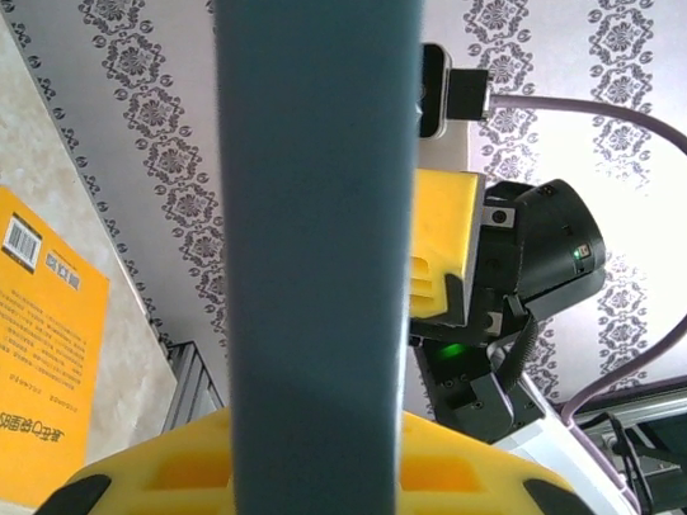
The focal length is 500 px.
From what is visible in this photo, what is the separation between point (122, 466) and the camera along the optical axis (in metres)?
0.066

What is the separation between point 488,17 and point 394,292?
0.592m

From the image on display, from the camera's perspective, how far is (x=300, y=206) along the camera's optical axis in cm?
4.3

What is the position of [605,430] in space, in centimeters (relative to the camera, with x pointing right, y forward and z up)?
(38.2, 75.9, -25.4)

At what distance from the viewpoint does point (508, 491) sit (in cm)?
6.3

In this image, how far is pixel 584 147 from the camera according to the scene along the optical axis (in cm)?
63.0

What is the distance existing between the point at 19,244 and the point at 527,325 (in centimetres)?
36.4

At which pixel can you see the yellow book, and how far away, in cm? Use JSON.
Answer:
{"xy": [9, 354], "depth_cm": 32.6}

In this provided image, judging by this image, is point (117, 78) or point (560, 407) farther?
point (560, 407)

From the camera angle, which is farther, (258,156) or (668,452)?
(668,452)

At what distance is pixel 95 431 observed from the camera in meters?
0.426

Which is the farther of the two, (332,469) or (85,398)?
(85,398)

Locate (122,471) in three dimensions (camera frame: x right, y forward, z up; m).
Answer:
(-0.029, 0.064, -0.028)

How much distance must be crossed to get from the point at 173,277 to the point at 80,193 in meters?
0.190

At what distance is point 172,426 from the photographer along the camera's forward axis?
22.64 inches

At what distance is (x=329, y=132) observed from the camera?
0.042 m

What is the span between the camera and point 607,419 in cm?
73.2

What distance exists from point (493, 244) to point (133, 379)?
1.416 ft
